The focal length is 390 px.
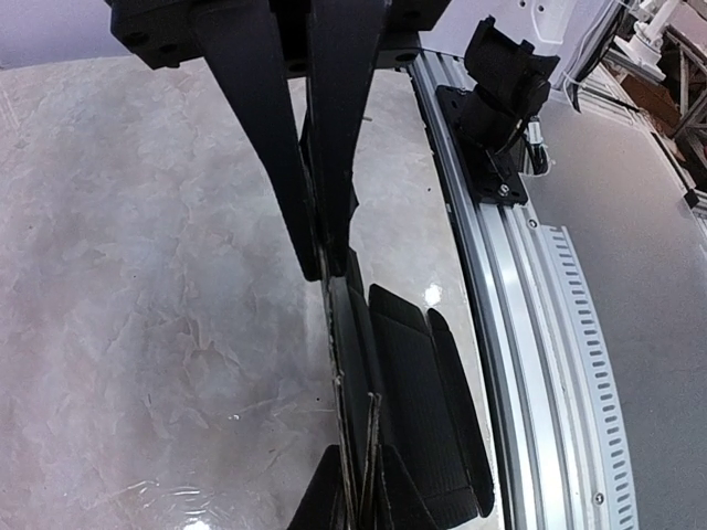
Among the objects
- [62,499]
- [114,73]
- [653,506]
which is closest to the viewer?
[62,499]

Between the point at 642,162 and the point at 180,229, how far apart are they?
0.708 m

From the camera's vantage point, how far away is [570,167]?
18.14 inches

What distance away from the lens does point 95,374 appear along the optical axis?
226 millimetres

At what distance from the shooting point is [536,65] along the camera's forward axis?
29.9 cm

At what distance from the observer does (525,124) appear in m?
0.382

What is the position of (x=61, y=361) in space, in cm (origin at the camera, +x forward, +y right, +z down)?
(22.3, -21.4, 7.0)

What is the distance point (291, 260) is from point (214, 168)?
0.398 ft

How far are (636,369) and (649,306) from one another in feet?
0.308

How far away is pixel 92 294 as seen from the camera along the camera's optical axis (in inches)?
10.01

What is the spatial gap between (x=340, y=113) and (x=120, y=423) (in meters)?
0.244

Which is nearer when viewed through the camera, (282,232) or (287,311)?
(287,311)

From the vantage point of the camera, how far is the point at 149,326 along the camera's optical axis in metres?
0.254

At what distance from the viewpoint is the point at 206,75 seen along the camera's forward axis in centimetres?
41.2

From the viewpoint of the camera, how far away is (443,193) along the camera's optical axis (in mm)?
390

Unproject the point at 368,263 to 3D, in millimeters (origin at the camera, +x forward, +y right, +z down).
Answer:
(320, 11, -2)

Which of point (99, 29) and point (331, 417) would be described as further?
point (99, 29)

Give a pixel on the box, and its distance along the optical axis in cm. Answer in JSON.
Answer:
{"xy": [414, 410], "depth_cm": 22.5}
